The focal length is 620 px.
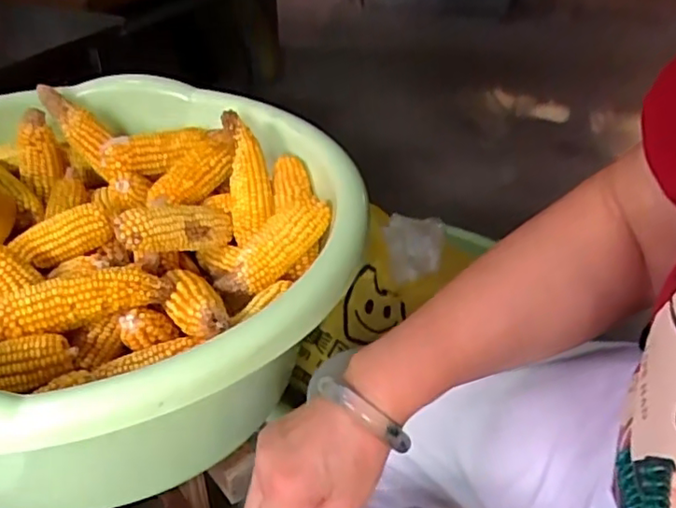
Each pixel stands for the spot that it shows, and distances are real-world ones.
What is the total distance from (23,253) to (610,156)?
2.017 m

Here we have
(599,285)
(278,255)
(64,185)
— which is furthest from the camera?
(64,185)

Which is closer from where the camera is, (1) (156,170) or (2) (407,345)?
(2) (407,345)

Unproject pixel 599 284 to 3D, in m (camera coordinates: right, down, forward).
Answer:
(0.153, 0.019, 0.385)

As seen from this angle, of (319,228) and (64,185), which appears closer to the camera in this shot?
(319,228)

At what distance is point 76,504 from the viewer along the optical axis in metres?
0.498

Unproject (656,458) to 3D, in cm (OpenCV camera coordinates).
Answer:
(12.4, 8.1, 24.9)

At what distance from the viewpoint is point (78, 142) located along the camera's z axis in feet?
2.453

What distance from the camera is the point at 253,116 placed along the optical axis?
723 mm

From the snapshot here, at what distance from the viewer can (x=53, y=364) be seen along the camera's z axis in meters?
0.480

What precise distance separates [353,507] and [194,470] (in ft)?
0.793

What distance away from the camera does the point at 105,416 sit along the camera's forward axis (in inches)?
14.43

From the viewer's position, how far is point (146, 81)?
2.651ft

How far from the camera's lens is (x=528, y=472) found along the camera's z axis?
0.452 meters

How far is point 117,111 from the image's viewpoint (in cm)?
84.6

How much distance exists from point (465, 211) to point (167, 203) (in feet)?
4.951

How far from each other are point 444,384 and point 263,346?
125mm

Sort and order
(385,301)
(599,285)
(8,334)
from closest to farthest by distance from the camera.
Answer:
1. (599,285)
2. (8,334)
3. (385,301)

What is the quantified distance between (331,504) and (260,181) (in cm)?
39.7

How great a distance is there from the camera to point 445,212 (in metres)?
2.057

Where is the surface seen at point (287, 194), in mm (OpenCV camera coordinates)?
(-54, -59, 648)

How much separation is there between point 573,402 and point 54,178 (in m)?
0.602
